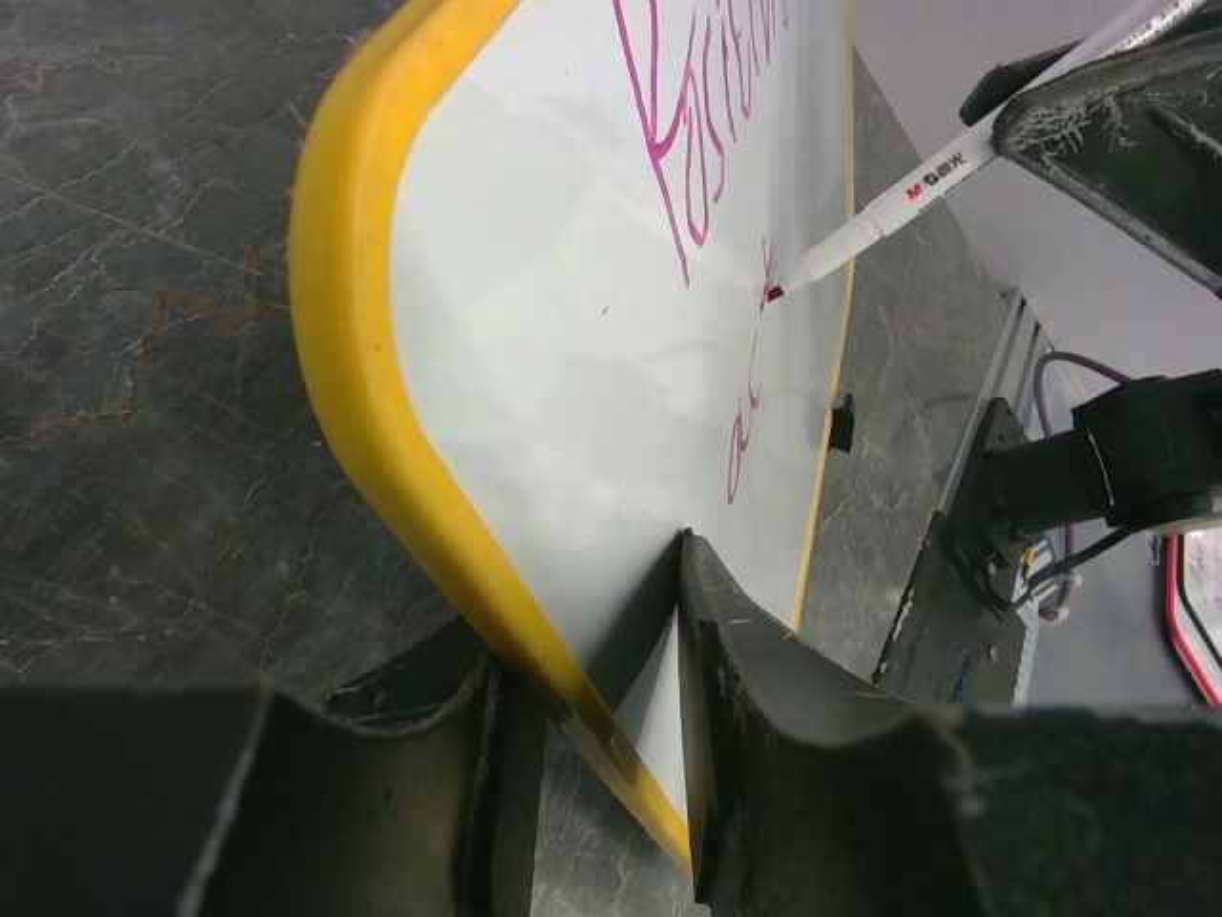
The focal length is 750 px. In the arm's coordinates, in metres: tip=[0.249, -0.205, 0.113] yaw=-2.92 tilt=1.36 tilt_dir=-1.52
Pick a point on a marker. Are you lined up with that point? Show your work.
Marker: pixel (927, 190)
Where the gripper would land, going straight down: (611, 558)
Error right in the image ≈ 0.065 m
Error up in the image ≈ 0.097 m
Image right, in the arm's axes = (cos(yaw), sin(yaw)) = (cos(-2.92), sin(-2.92)) = (-0.976, -0.220)
Image up, in the arm's axes = (-sin(yaw), cos(yaw)) = (0.220, -0.976)
Move = error right · image right + error up · image up = 0.065 · (-0.976, -0.220) + 0.097 · (0.220, -0.976) = (-0.042, -0.109) m
Target = tip + move = (0.249, -0.205) + (-0.042, -0.109) = (0.207, -0.314) m
Distance to move = √((-0.042)² + (-0.109)²) = 0.117 m
Lined up (within 0.02 m)? 0.117 ≥ 0.02, so no
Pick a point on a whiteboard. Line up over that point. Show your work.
Whiteboard: pixel (631, 161)
Where the gripper would land, going straight down: (611, 558)
Error right in the image ≈ -0.036 m, ignoring height (the point only appears right of the landing spot because of the viewpoint)
Error up in the image ≈ 0.040 m
Image right, in the arm's axes = (cos(yaw), sin(yaw)) = (cos(-2.92), sin(-2.92)) = (-0.976, -0.220)
Image up, in the arm's axes = (-sin(yaw), cos(yaw)) = (0.220, -0.976)
Move = error right · image right + error up · image up = -0.036 · (-0.976, -0.220) + 0.040 · (0.220, -0.976) = (0.044, -0.031) m
Target = tip + move = (0.249, -0.205) + (0.044, -0.031) = (0.293, -0.236) m
Distance to move = √(0.044² + (-0.031)²) = 0.054 m
Lined up before the move (within 0.02 m)? 0.054 ≥ 0.02, so no
